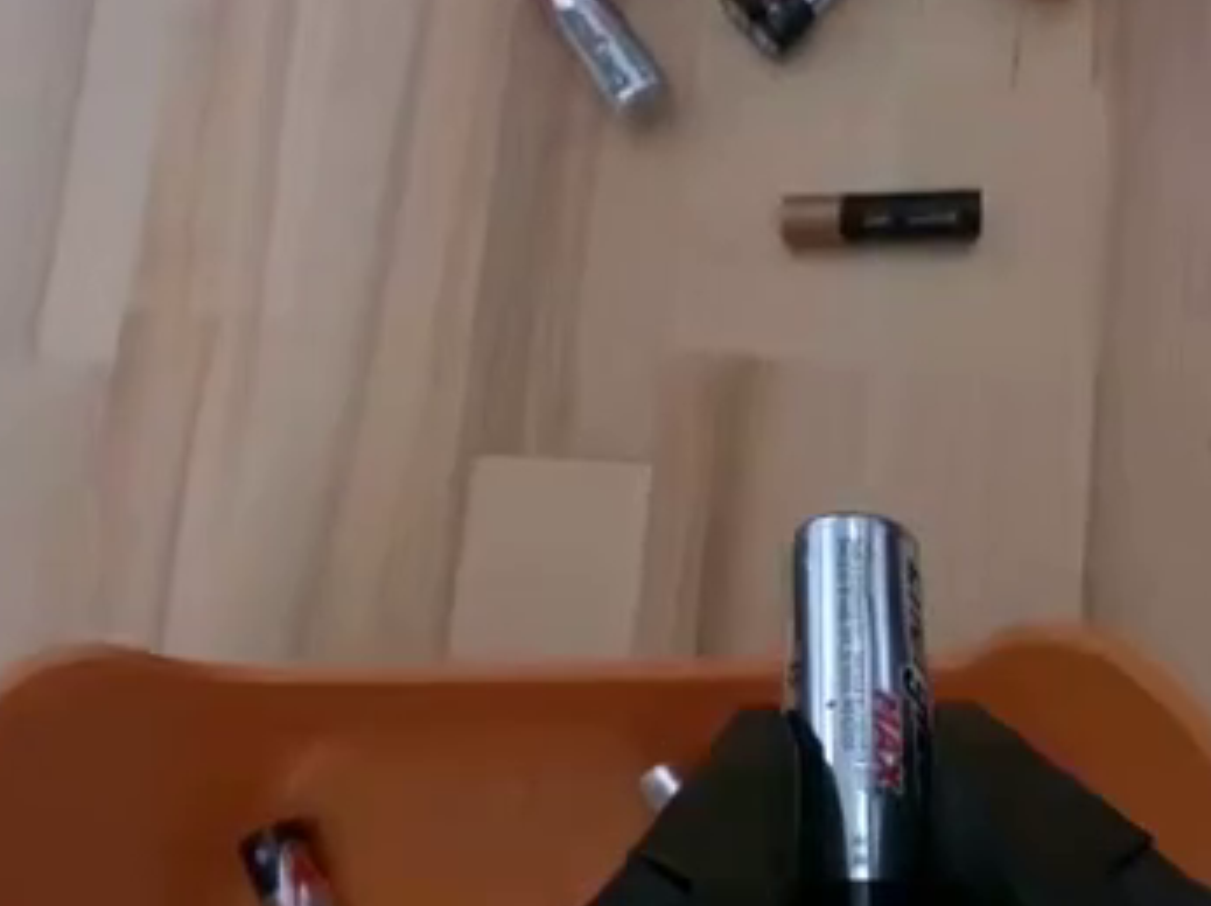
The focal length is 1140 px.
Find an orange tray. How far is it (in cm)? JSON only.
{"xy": [131, 753], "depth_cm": 20.7}
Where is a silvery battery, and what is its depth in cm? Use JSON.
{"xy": [596, 33], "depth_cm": 25.7}
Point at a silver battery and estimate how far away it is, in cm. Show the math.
Position in the image: (862, 708)
Endpoints: (789, 697), (929, 697)
Size in the image = 929 - 789 = 140 px
True size ≈ 1.3 cm
Distance from the camera = focal length * true size / size in the image = 1140 * 1.3 / 140 = 10.6 cm
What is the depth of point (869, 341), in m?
0.25
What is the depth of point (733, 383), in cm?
25.0
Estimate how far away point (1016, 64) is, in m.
0.25
